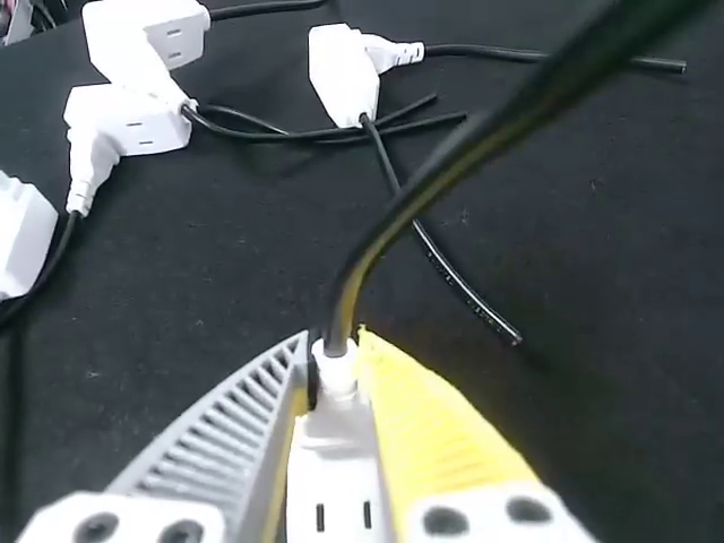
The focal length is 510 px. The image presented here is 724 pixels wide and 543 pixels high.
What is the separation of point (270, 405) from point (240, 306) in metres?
0.100

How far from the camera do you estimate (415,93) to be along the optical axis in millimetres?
264

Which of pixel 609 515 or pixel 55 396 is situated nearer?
pixel 609 515

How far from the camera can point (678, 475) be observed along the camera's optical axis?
0.494ft

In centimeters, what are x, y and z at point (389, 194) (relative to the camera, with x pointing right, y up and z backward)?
(1.8, 3.1, -22.4)

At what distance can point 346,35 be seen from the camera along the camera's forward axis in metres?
0.249

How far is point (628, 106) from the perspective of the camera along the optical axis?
0.805 feet

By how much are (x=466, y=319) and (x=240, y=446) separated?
0.376 ft

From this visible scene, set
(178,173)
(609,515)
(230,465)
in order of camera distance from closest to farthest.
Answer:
1. (230,465)
2. (609,515)
3. (178,173)

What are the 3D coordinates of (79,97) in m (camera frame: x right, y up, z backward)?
(-0.124, 0.077, -0.238)

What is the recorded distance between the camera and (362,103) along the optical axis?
0.782 feet

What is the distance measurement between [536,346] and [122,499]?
0.142 m

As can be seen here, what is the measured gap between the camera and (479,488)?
79 mm

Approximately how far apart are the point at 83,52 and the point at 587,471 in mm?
340

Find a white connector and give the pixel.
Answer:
(328,444)

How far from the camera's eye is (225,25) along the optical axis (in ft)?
1.046

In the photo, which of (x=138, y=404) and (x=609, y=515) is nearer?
(x=609, y=515)

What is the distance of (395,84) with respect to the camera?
0.270 meters
